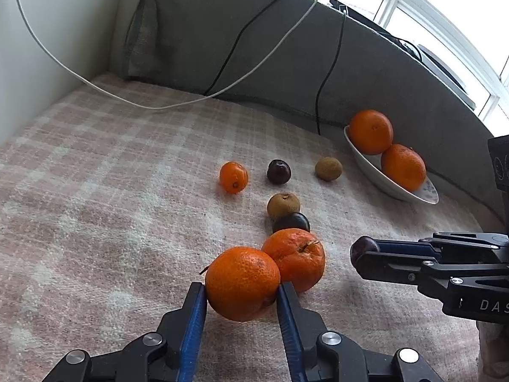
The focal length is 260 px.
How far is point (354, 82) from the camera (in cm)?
33.4
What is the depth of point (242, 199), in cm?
21.2
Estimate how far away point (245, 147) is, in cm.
26.9
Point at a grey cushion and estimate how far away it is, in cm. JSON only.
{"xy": [230, 37], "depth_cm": 30.1}
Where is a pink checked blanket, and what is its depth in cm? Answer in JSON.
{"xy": [76, 194], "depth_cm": 15.6}
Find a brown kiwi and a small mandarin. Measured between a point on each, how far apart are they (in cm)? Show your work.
Brown kiwi: pixel (282, 205), depth ≈ 19.3 cm
Small mandarin: pixel (234, 177), depth ≈ 20.4 cm
Gap across the image ≈ 4.3 cm
Depth gap = 20.4 − 19.3 = 1.1 cm
Distance = √(gap across the image² + depth gap²) = √(4.3² + 1.1²) = 4.4 cm
